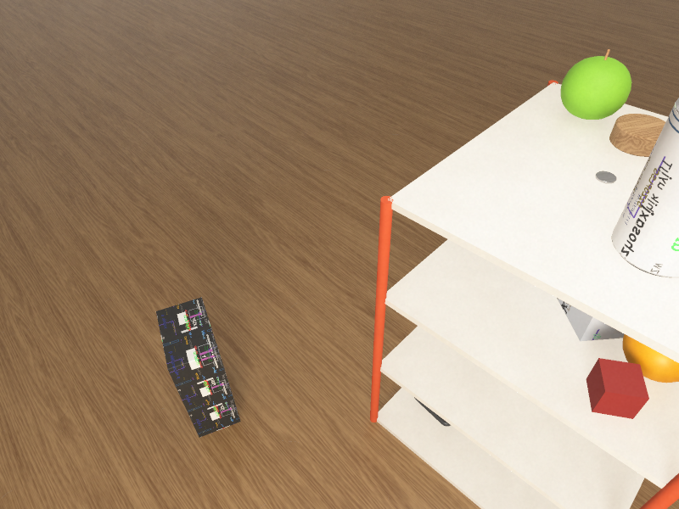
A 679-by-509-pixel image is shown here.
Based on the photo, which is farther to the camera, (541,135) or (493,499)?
(493,499)

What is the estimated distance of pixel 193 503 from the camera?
25.24 inches

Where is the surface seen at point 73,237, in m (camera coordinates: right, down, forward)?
(-0.560, -0.035, 1.030)

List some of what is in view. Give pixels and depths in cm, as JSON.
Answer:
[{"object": "cylinder", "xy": [636, 133], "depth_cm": 47.9}, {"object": "block", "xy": [616, 388], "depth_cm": 41.0}]

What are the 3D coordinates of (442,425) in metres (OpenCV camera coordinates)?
(0.148, 0.246, 0.705)

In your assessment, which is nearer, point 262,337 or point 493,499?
point 493,499

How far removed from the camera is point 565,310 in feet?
1.674

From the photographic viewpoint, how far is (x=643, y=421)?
425 mm

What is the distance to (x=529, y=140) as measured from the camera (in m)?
0.513

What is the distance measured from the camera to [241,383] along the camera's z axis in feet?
2.527

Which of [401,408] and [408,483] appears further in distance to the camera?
[401,408]

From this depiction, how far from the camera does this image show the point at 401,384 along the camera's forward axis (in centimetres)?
60.8

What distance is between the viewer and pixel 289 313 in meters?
0.871

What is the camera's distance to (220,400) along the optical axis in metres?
0.668

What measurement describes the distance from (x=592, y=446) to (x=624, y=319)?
277 millimetres

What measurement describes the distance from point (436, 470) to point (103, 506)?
442mm

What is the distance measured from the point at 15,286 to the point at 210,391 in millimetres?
543

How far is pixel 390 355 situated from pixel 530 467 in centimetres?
20.3
